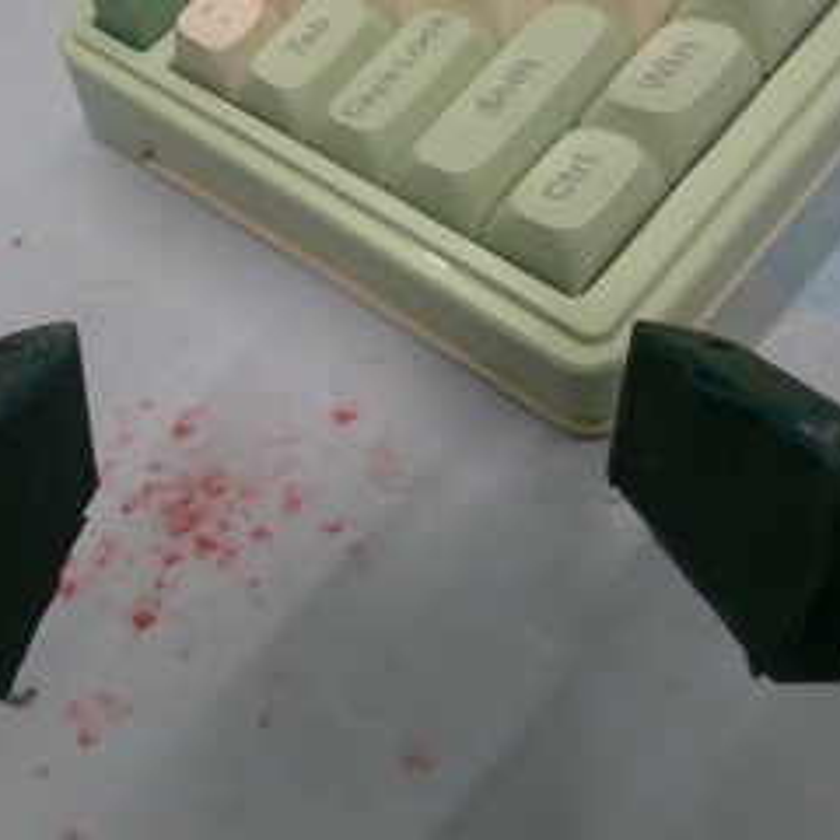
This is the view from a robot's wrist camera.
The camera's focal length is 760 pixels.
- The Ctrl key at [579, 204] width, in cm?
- 2.3 cm
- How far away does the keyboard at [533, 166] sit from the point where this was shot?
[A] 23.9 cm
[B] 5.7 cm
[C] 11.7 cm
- C
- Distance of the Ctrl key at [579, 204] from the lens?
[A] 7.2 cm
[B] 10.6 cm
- B
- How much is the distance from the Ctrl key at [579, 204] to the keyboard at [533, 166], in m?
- 0.014 m
